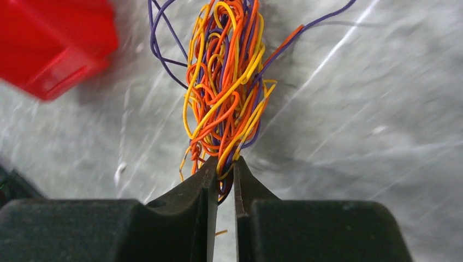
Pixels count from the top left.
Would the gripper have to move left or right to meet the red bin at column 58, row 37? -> left
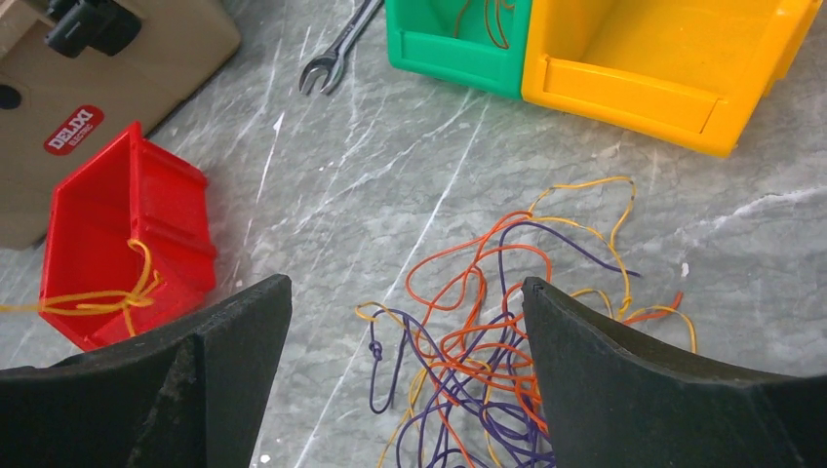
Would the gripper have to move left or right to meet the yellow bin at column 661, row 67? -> right
